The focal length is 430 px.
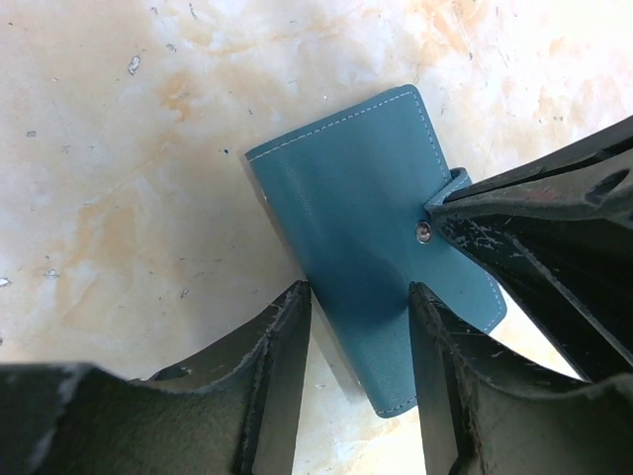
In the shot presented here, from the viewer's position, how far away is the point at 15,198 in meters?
0.122

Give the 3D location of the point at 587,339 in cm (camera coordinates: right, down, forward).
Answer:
(7.2, 2.7, 10.6)

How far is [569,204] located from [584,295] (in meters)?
0.031

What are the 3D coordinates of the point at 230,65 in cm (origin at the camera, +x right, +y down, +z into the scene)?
(-2.9, -5.8, 14.7)

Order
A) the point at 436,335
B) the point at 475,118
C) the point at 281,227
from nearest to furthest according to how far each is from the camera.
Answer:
1. the point at 436,335
2. the point at 281,227
3. the point at 475,118

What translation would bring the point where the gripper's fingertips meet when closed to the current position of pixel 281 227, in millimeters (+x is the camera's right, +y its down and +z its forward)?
(-26, -23, 4)

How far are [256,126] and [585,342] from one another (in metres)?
0.121

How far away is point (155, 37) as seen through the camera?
13.8 cm

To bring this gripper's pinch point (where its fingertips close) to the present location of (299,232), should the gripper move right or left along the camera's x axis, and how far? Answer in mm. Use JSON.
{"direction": "left", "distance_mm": 20}

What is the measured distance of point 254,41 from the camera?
151mm

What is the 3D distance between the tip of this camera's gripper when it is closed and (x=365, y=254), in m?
0.014

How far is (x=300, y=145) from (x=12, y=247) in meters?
0.086

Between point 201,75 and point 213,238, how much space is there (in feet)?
0.175

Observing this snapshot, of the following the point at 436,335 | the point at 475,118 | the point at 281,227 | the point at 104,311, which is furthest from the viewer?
the point at 475,118

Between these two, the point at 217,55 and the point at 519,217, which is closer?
the point at 519,217

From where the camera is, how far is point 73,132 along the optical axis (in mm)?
128

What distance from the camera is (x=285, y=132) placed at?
154 millimetres

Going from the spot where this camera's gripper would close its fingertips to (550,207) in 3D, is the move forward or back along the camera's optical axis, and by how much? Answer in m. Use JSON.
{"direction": "back", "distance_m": 0.062}

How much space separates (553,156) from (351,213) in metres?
0.067

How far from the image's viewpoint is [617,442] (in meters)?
0.032

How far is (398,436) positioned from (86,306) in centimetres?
12.3

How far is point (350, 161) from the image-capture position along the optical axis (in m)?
0.148

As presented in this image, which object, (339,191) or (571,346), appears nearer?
(571,346)

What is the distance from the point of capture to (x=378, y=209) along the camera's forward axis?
0.150 metres

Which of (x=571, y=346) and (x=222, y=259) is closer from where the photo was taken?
(x=571, y=346)

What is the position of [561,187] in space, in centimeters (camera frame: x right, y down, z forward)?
(5.3, -1.1, 8.7)

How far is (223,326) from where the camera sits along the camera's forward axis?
0.143 metres
